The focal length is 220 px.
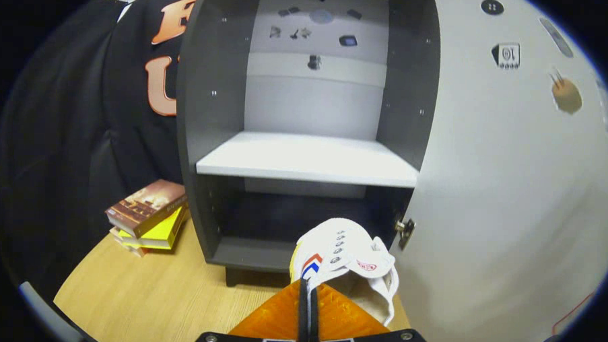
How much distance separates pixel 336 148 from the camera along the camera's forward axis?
1.442ft

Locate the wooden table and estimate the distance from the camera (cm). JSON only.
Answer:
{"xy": [155, 303], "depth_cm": 32.0}

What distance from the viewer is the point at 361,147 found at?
1.542ft

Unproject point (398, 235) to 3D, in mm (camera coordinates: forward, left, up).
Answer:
(401, -193, -146)

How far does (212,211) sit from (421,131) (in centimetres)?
41.2

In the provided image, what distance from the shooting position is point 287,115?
0.534 metres

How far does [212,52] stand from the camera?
285 mm

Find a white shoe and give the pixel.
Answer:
(347,256)

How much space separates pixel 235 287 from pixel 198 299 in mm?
94

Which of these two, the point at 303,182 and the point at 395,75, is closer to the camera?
the point at 395,75

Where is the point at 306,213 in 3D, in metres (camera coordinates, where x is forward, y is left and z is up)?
(0.548, -0.007, -0.122)

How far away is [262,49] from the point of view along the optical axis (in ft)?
1.534

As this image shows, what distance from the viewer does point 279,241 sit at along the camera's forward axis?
43.9 cm

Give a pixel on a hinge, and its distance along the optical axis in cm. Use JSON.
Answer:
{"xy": [404, 230], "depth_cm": 38.0}

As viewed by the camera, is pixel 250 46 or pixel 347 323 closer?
pixel 347 323

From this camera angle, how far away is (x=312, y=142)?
47.3 cm

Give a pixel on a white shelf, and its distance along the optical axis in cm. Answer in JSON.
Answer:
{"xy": [307, 158], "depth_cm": 35.9}

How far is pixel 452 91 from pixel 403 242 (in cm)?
32.3

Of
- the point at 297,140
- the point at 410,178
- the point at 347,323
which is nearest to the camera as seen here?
the point at 347,323

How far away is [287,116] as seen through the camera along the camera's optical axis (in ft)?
1.754

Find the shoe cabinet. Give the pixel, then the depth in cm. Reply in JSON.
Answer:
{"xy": [216, 94], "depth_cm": 34.1}

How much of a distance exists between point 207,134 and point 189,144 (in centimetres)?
5.8
